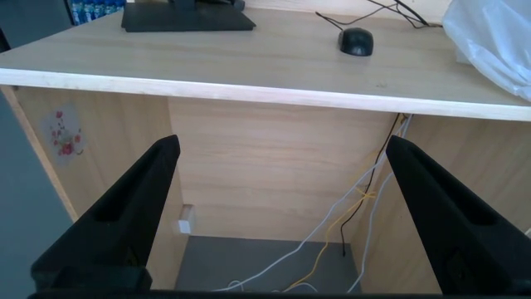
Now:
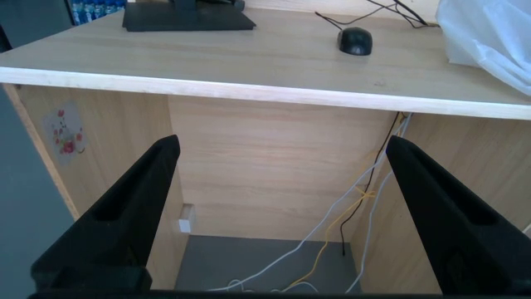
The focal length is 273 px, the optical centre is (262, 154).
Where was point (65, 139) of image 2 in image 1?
[64, 141]
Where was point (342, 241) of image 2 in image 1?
[342, 242]
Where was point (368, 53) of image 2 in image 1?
[370, 54]
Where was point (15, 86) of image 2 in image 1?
[12, 88]
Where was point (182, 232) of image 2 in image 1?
[182, 233]
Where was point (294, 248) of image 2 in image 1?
[295, 249]
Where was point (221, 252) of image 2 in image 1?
[221, 252]
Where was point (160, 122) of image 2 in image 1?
[160, 123]
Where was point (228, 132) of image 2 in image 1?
[228, 133]
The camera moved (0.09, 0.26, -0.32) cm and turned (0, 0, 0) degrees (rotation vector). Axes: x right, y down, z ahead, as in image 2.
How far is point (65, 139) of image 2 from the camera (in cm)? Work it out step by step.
In image 1: (64, 141)
Lens distortion: small
Without the rotation = (64, 141) rotated by (0, 0, 0) degrees = (64, 141)
Disparity in y = 141 - 139 = 2 px, too small to triangulate
Estimated depth ≈ 37.7 cm
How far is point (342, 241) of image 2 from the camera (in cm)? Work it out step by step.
In image 1: (342, 242)
Lens distortion: small
Without the rotation = (342, 242) rotated by (0, 0, 0) degrees = (342, 242)
Disparity in y = 242 - 241 = 1 px, too small to triangulate
Estimated depth ≈ 114.2 cm
